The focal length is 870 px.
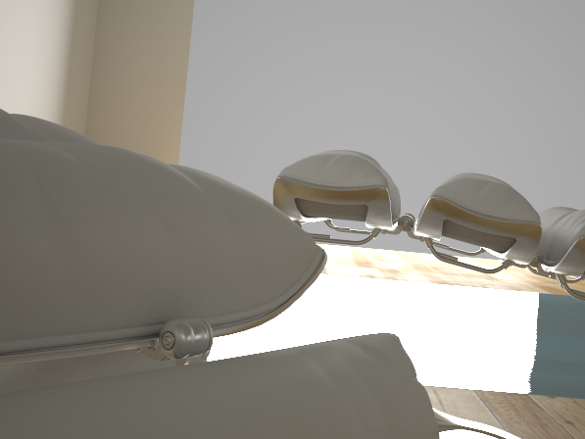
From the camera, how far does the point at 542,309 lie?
11.5ft

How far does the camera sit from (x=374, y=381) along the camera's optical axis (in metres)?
0.45

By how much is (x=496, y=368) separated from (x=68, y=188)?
5.97 ft

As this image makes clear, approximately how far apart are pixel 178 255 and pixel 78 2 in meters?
6.29

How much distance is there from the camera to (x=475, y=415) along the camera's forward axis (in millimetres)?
1608

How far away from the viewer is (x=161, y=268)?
456 millimetres

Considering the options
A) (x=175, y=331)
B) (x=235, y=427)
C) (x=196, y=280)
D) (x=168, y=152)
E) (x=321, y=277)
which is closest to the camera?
(x=235, y=427)

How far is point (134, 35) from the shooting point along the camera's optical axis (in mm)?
6880

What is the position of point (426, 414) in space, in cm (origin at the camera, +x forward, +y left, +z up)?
(48, -7, -11)

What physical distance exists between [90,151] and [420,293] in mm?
3344

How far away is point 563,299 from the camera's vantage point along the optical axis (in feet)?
13.2

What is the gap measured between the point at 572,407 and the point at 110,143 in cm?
562

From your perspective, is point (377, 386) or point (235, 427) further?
point (377, 386)

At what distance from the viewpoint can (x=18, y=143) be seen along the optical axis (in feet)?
1.45

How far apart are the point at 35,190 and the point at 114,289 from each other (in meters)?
0.06

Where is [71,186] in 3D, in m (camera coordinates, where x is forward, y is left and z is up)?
(0.42, 0.10, 0.02)

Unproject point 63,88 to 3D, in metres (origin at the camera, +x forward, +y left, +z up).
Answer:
(6.23, 1.61, 0.92)

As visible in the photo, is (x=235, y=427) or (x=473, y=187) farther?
(x=473, y=187)

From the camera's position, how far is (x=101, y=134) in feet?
22.7

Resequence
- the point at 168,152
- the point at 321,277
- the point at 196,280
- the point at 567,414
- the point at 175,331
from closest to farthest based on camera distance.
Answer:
1. the point at 175,331
2. the point at 196,280
3. the point at 567,414
4. the point at 321,277
5. the point at 168,152

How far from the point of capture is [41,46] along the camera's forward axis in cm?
569

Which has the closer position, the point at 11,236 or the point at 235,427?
the point at 235,427

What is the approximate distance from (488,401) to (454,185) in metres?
0.94
